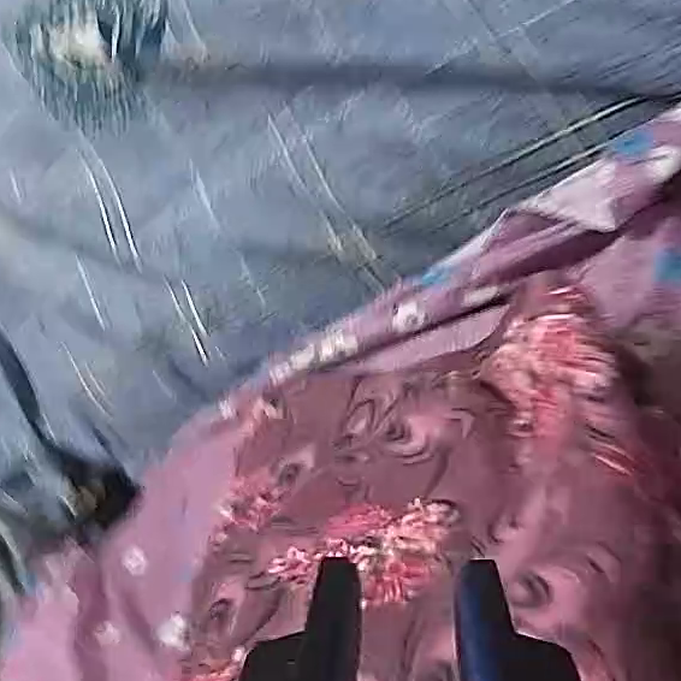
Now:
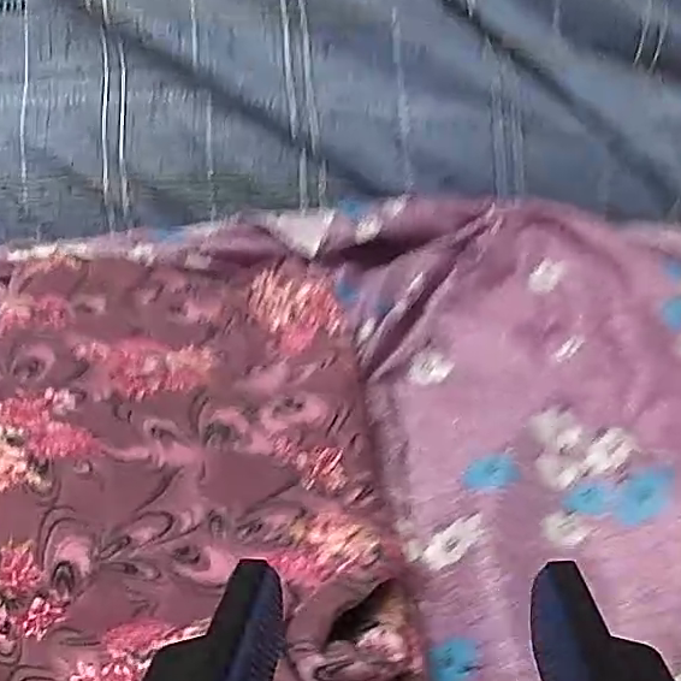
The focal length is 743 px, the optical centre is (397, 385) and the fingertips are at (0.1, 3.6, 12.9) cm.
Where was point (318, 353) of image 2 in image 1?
[574, 451]
